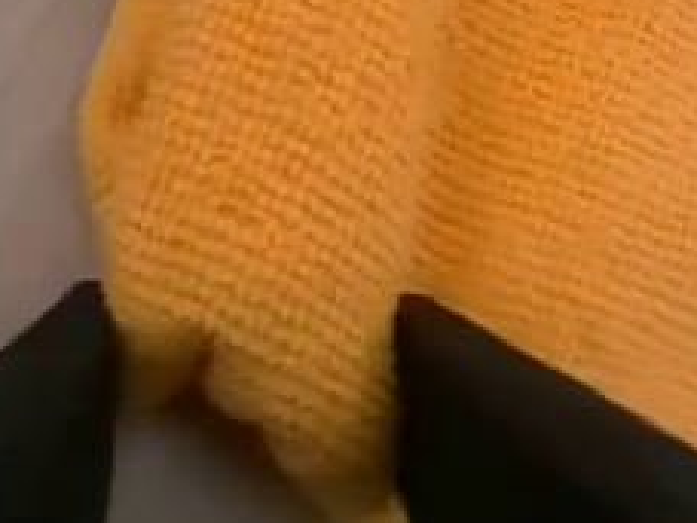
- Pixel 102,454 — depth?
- 99 mm
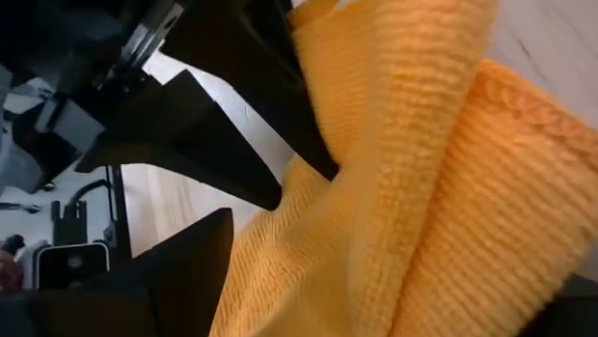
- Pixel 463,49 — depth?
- 63 mm
